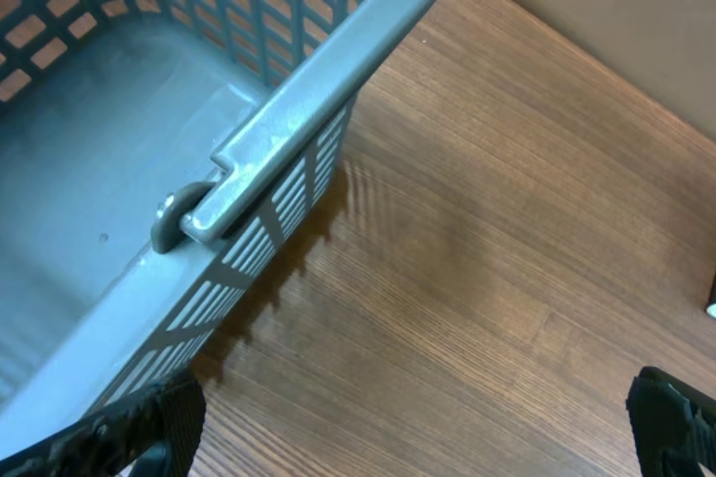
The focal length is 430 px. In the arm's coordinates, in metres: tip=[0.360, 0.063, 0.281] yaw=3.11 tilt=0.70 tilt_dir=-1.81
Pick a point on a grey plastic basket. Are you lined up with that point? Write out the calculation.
Grey plastic basket: pixel (135, 80)
Where the gripper would land if it went straight down: (356, 352)
Gap right in the picture ≈ -0.198 m
Gap up in the picture ≈ 0.223 m
Picture right, in the arm's axes = (cos(yaw), sin(yaw)) = (cos(3.11), sin(3.11)) = (-1.000, 0.032)
Picture up, in the arm's axes = (-sin(yaw), cos(yaw)) = (-0.032, -1.000)
Move = gap right × picture right + gap up × picture up = -0.198 × (-1.000, 0.032) + 0.223 × (-0.032, -1.000) = (0.191, -0.229) m
Target = tip + move = (0.360, 0.063) + (0.191, -0.229) = (0.551, -0.166) m
Length of the move = √(0.191² + (-0.229)²) = 0.298 m
Lined up (within 0.02 m)? 0.298 ≥ 0.02, so no
